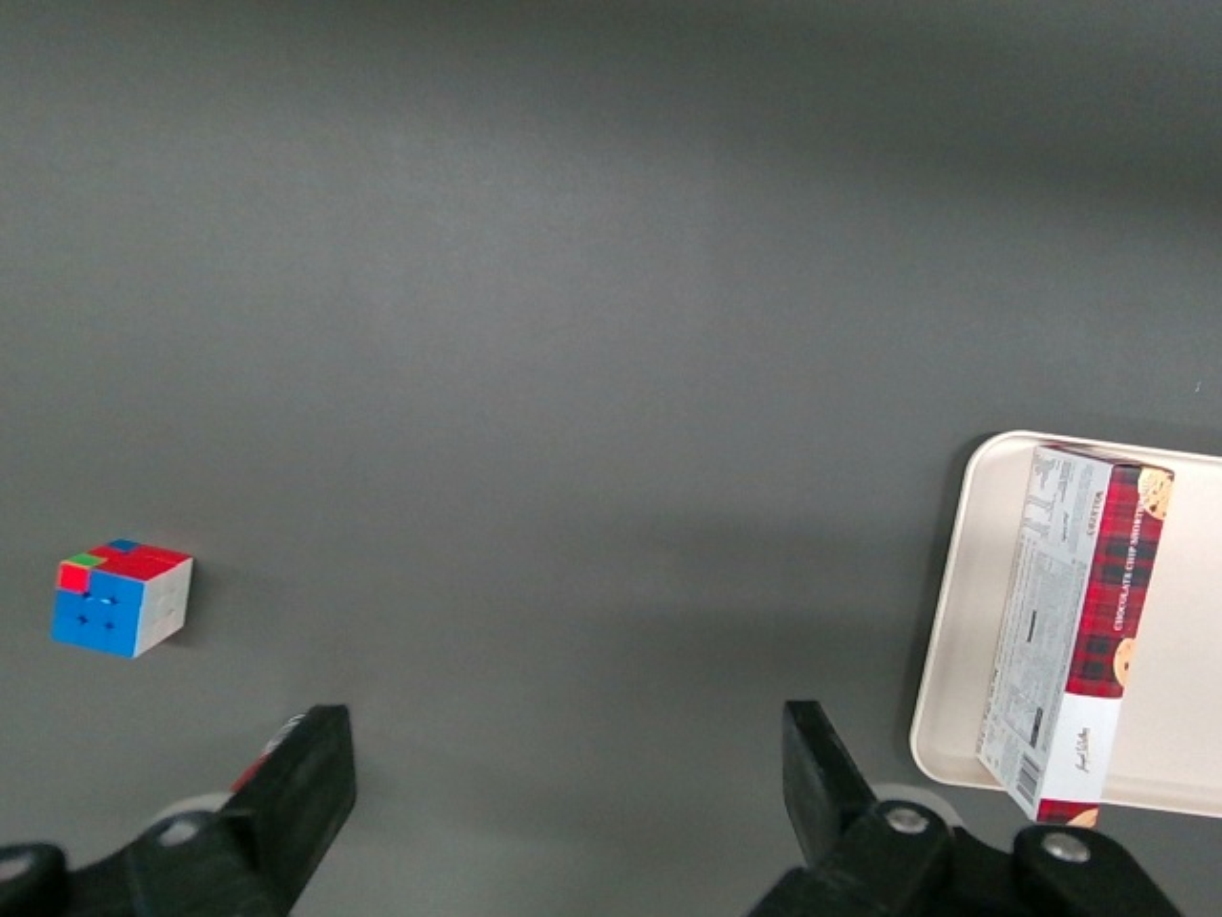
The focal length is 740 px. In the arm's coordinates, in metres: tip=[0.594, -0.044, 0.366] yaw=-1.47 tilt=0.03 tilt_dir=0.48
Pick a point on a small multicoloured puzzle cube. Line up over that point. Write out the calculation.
Small multicoloured puzzle cube: at (119, 597)
Where the gripper would land: (602, 474)
Offset right in the image: about -0.317 m
Offset up in the image: about -0.071 m
Image right, in the arm's axes = (cos(yaw), sin(yaw)) = (cos(-1.47), sin(-1.47)) = (0.101, -0.995)
Image up, in the arm's axes = (-sin(yaw), cos(yaw)) = (0.995, 0.101)
Move = offset right * image right + offset up * image up = -0.317 * (0.101, -0.995) + (-0.071) * (0.995, 0.101) = (-0.103, 0.308) m
Goal = tip + move = (0.594, -0.044) + (-0.103, 0.308) = (0.491, 0.264) m
Length of the move = sqrt((-0.103)^2 + 0.308^2) = 0.325 m
Lined up before moving (within 0.02 m)? 0.325 >= 0.02, so no
